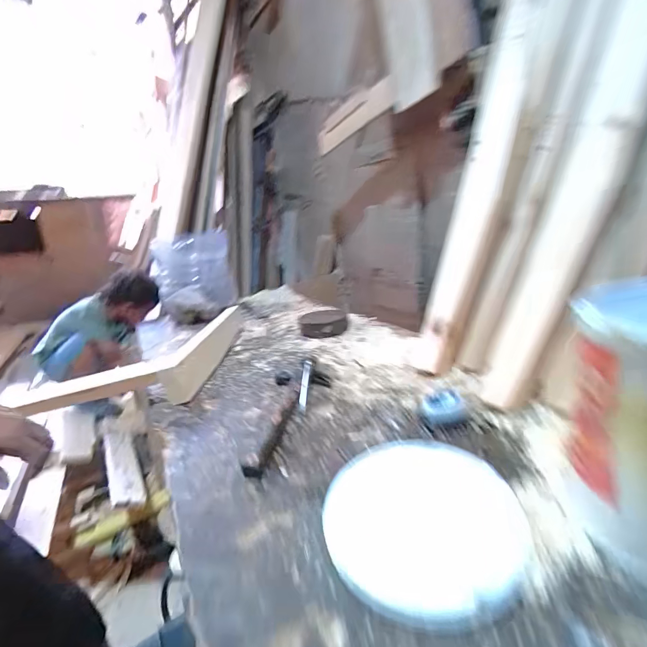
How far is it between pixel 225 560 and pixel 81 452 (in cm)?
123.3

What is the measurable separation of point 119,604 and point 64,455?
490 mm

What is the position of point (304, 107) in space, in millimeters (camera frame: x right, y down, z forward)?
(-80, -914, 1574)

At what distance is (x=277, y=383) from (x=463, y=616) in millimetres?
484

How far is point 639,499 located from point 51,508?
145.3cm

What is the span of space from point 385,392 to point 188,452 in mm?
312

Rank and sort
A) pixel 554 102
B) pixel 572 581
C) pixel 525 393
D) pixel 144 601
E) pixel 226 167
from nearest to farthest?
pixel 572 581 < pixel 525 393 < pixel 554 102 < pixel 144 601 < pixel 226 167

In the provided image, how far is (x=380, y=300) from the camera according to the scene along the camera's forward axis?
4.899ft

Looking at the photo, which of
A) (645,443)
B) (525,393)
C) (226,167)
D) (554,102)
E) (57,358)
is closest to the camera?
(645,443)

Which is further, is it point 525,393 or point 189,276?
point 189,276

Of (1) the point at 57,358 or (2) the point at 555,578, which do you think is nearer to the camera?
(2) the point at 555,578

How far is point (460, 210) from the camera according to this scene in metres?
0.715

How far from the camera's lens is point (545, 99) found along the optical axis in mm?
617

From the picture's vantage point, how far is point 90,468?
138.8cm

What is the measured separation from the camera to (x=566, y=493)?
0.370 meters

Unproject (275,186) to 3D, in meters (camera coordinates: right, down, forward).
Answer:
(-0.253, -0.719, 1.952)

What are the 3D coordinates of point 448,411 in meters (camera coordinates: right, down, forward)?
(0.161, 0.113, 0.479)

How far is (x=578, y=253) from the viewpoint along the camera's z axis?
1.726 ft

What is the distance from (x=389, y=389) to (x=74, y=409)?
128.2 cm

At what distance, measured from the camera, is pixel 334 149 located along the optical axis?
1.377 m

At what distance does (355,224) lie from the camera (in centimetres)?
164.5

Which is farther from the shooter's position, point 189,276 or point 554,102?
point 189,276

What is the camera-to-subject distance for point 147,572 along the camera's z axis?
1.155 m
